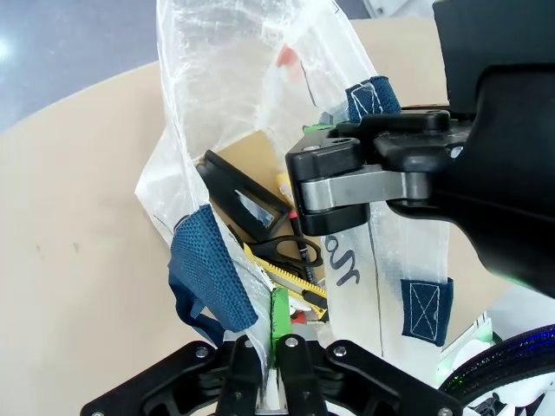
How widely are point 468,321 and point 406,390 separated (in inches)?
21.63

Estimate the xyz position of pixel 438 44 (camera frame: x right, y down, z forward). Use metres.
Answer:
(0.314, -0.327, 0.495)

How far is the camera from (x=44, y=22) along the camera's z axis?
1.01 meters

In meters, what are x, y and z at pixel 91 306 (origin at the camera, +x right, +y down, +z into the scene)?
(-0.230, 0.116, 0.330)

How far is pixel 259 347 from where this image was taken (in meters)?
0.10

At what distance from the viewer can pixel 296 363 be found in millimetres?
90

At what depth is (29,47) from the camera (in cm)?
99.3

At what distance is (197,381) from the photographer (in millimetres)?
90

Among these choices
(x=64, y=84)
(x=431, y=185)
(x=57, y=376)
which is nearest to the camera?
(x=431, y=185)

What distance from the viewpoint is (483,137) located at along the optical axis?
0.222 feet

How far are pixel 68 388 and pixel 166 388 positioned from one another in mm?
389

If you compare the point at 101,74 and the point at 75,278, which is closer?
the point at 75,278

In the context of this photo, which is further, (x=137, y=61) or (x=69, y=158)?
(x=137, y=61)

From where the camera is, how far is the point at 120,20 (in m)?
1.12

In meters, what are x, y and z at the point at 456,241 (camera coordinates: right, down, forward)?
(0.311, 0.050, 0.482)

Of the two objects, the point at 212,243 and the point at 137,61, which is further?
the point at 137,61

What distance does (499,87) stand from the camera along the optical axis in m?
0.06

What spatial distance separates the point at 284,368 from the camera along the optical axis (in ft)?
0.29

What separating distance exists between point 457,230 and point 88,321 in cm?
58.2

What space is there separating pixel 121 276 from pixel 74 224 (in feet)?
0.29

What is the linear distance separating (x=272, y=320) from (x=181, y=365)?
0.04m

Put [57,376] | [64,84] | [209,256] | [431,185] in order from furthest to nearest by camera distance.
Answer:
[64,84]
[57,376]
[209,256]
[431,185]

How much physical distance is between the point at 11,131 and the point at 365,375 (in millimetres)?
473
